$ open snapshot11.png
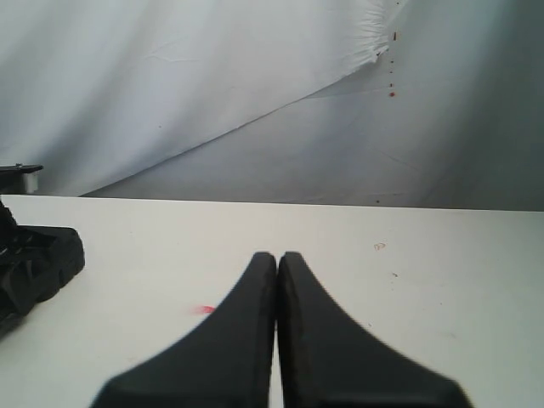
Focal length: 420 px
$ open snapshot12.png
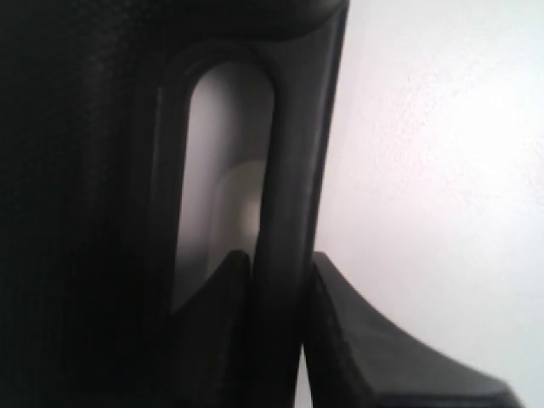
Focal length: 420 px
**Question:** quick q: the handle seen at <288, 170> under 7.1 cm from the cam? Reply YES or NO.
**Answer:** NO

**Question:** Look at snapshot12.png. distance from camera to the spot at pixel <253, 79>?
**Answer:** approx. 13 cm

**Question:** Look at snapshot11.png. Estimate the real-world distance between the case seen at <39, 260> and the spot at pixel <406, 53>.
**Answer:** approx. 73 cm

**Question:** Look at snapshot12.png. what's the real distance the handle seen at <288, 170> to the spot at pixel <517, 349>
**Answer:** approx. 11 cm

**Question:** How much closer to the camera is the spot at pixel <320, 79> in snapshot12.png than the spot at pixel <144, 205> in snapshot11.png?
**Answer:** 65 cm

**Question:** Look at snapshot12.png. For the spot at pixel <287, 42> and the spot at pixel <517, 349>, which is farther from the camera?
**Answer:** the spot at pixel <517, 349>

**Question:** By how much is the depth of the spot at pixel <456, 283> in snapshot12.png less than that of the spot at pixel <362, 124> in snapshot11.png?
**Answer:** 77 cm

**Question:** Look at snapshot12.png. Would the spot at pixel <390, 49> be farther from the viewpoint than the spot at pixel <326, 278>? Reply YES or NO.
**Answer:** YES

